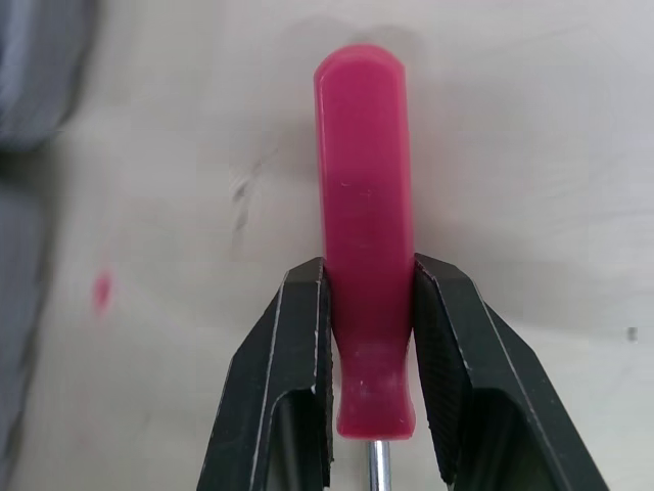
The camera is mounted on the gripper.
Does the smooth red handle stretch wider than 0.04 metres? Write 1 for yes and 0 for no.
0

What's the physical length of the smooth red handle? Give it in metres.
about 0.087 metres

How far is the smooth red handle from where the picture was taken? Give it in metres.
about 0.083 metres

